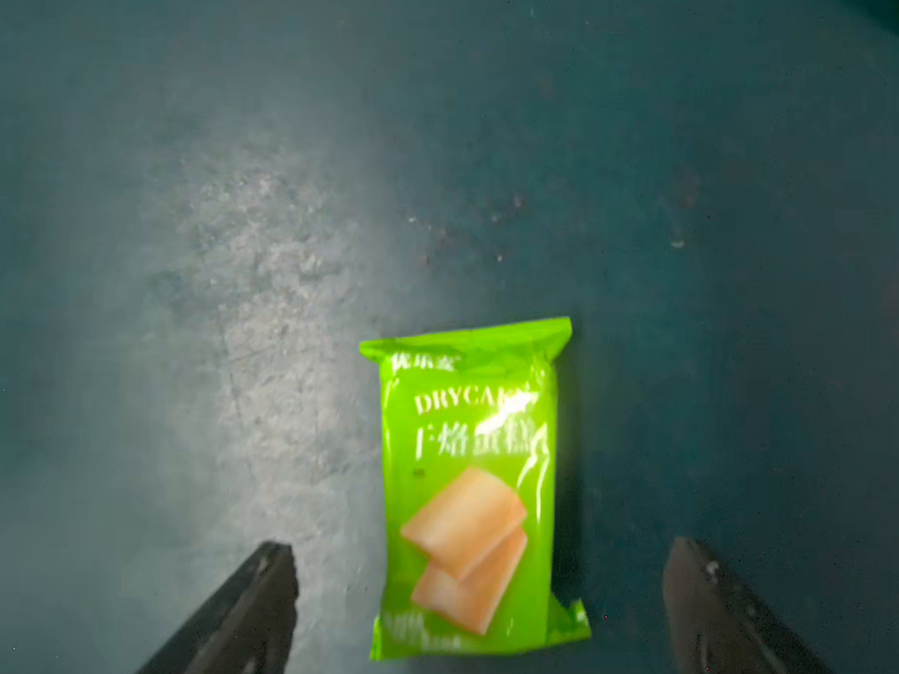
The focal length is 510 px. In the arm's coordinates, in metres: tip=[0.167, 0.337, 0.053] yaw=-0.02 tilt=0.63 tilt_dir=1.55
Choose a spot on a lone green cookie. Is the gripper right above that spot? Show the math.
Lone green cookie: at (474, 491)
Where the gripper would land: (466, 545)
Offset right in the image ≈ 0.002 m
Offset up in the image ≈ 0.012 m
Image right, in the arm's axes = (cos(yaw), sin(yaw)) = (cos(-0.02), sin(-0.02)) = (1.000, -0.020)
Image up, in the arm's axes = (-sin(yaw), cos(yaw)) = (0.020, 1.000)
Move = offset right * image right + offset up * image up = 0.002 * (1.000, -0.020) + 0.012 * (0.020, 1.000) = (0.002, 0.012) m
New position = tip + move = (0.167, 0.337) + (0.002, 0.012) = (0.169, 0.349) m
Length of the move = sqrt(0.002^2 + 0.012^2) = 0.012 m
Lined up (within 0.02 m)? 0.012 < 0.02, so yes
